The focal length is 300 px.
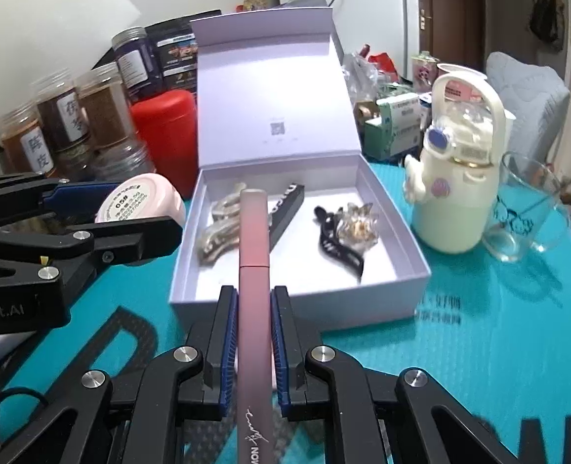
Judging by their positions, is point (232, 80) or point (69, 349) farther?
point (232, 80)

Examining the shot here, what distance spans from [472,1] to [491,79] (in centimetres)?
321.4

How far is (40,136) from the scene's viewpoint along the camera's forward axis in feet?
0.889

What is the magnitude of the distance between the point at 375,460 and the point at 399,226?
0.274m

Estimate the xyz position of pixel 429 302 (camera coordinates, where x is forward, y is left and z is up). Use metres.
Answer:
(0.279, -0.148, -0.072)

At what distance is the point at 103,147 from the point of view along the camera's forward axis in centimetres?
32.7

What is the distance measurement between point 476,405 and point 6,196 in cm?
36.1

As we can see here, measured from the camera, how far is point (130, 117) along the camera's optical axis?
330 mm

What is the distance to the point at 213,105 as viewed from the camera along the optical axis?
0.402 meters

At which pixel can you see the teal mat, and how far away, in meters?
(482, 346), 0.232 meters

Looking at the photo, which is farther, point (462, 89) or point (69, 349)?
point (462, 89)

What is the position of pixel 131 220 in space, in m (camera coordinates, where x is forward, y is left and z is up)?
(0.116, 0.065, 0.004)

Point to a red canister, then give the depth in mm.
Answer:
(166, 134), 372 mm

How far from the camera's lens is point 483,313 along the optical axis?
0.259 m

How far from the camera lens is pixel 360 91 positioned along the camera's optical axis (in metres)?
0.521

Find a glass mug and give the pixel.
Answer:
(527, 208)

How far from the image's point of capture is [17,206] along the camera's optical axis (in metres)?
0.115

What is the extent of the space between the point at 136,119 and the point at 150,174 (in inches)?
10.68

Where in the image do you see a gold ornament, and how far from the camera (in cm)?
[346,235], 32.5 cm

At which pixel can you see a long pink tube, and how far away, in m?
(254,297), 0.116 m

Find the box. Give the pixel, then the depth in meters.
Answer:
(309,307), 0.243 meters

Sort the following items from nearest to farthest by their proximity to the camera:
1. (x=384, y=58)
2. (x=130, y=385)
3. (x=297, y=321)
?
(x=130, y=385)
(x=297, y=321)
(x=384, y=58)

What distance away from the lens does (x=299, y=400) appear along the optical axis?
0.069 meters
